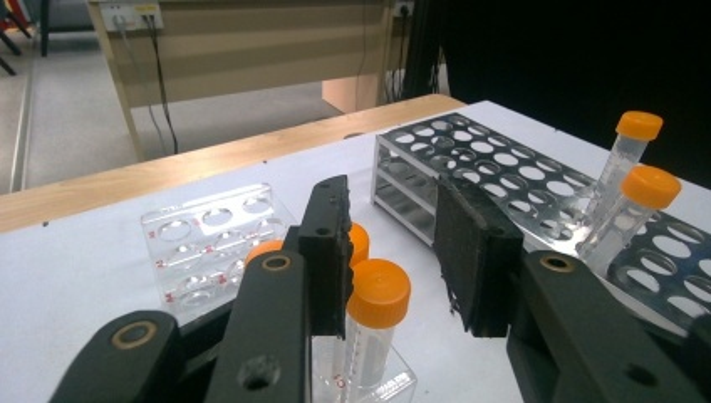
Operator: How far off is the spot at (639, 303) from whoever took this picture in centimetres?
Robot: 17.7 cm.
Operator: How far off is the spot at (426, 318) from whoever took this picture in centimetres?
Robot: 24.9 cm.
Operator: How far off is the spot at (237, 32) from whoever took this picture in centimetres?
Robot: 137.5 cm.
